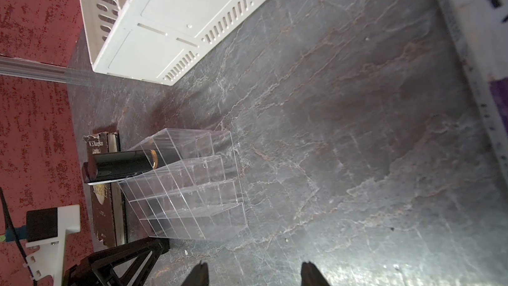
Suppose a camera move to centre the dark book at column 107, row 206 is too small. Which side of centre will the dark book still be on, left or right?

left

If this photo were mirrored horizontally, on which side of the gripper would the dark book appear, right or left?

right

